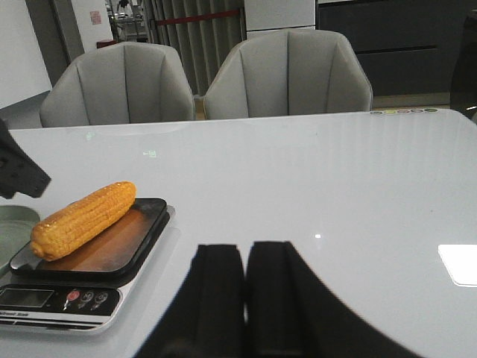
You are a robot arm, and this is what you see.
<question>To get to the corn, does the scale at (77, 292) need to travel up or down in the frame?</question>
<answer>Up</answer>
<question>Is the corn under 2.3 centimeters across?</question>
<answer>Nope</answer>
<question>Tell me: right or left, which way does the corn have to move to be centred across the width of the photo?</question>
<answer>Right</answer>
